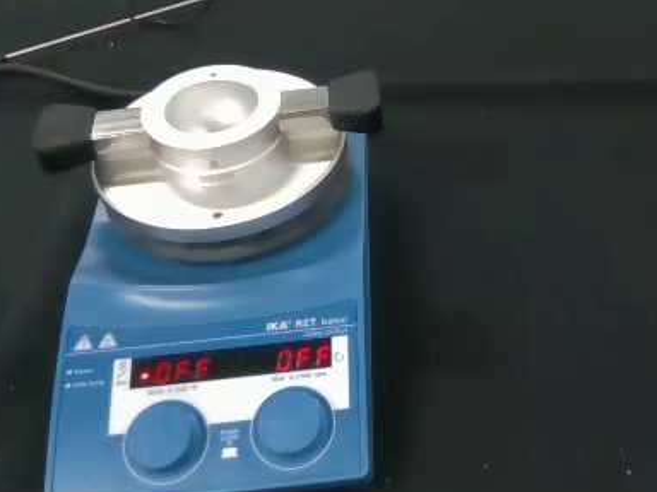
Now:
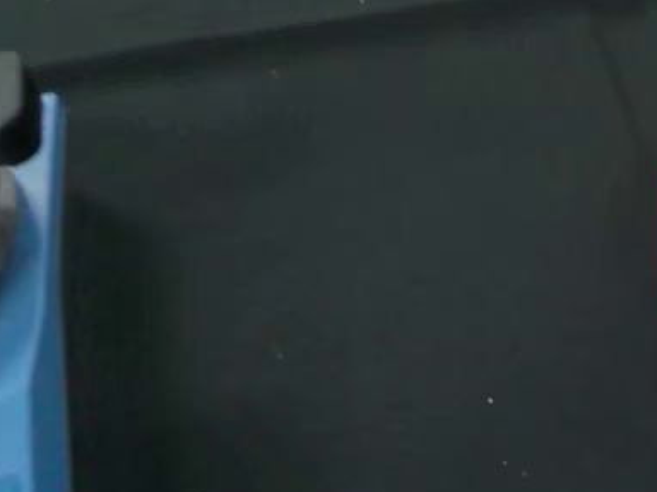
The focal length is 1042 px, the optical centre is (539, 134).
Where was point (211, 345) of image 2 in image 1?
[439, 267]
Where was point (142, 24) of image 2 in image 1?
[396, 67]
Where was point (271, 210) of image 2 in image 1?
[478, 195]
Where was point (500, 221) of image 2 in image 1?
[623, 223]
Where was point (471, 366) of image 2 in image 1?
[598, 303]
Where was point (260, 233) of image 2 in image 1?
[471, 207]
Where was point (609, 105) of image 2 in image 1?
out of view
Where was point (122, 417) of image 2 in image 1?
[386, 298]
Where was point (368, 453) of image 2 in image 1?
[532, 340]
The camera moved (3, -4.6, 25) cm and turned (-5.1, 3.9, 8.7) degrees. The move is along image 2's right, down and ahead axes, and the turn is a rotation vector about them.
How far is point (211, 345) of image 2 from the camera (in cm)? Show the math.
Match in image 1: (439, 267)
Lens distortion: small
Corrected for the turn = (439, 267) rotated by (5.1, -3.9, -8.7) degrees = (383, 194)
Parallax in x = 383 - 211 = 172 px
Pixels from centre = 383 - 539 = -156 px
Depth = (focal length * move right - pixels from centre * move ahead) / parallax = (1042 * 3 - (-156) * 25) / 172 = (3126 - (-3900)) / 172 = 7026 / 172 = 40.8 cm
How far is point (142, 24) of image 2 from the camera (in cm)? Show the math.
Match in image 1: (396, 67)
Lens distortion: small
Corrected for the turn = (396, 67) rotated by (5.1, -3.9, -8.7) degrees = (306, 0)
Parallax in x = 306 - 142 = 164 px
Pixels from centre = 306 - 539 = -233 px
Depth = (focal length * move right - pixels from centre * move ahead) / parallax = (1042 * 3 - (-233) * 25) / 164 = (3126 - (-5825)) / 164 = 8951 / 164 = 54.6 cm
